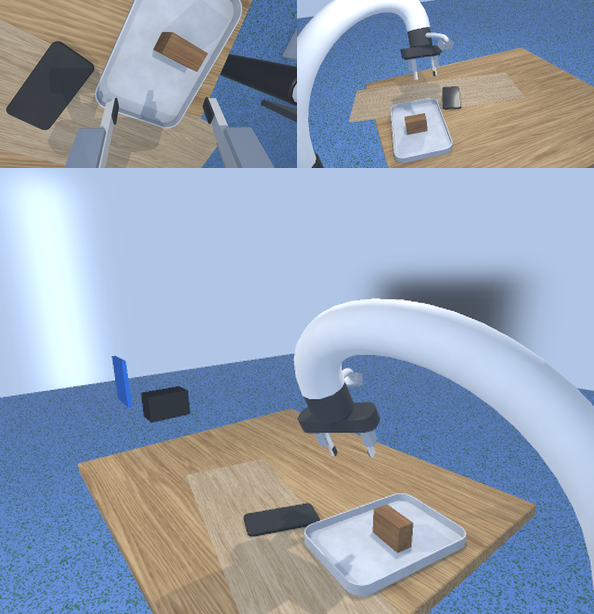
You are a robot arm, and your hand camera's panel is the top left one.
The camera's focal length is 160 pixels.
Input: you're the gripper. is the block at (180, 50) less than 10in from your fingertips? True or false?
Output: True.
